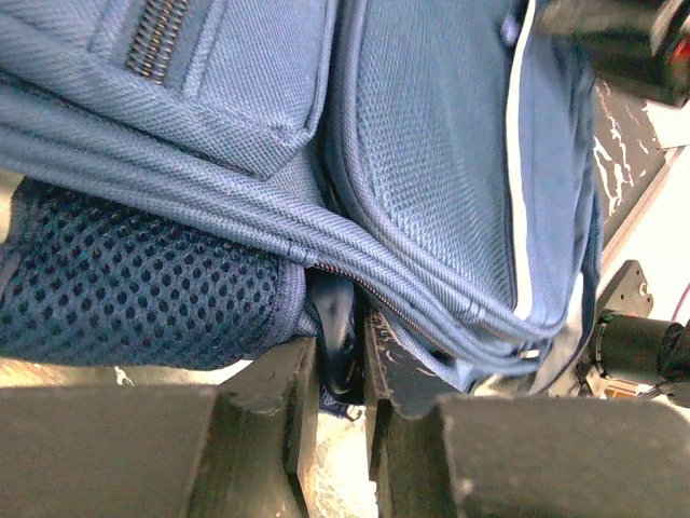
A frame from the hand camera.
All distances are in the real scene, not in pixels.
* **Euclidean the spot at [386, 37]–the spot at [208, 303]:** 110 millimeters
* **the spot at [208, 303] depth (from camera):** 111 millimeters
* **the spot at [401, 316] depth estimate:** 130 millimeters
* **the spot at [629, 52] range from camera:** 220 millimeters
